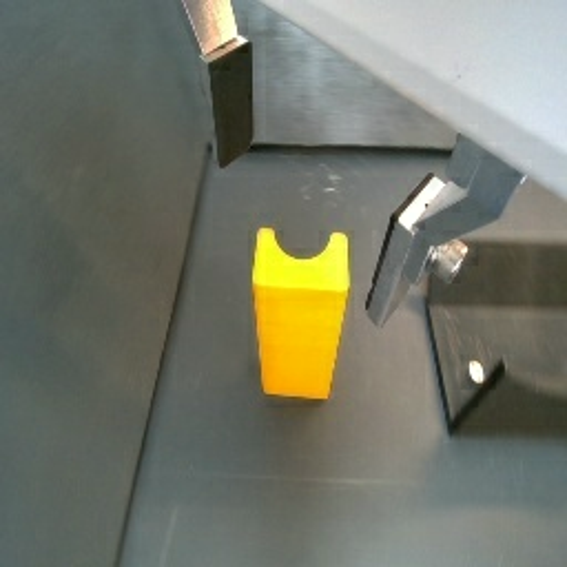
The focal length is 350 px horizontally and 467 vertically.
the spot at pixel (293, 514)-to-spot at pixel (71, 38) depth gap: 6 cm
more distant of the spot at pixel (417, 289) / the spot at pixel (184, 430): the spot at pixel (417, 289)
the spot at pixel (74, 34) depth (from camera): 28 cm
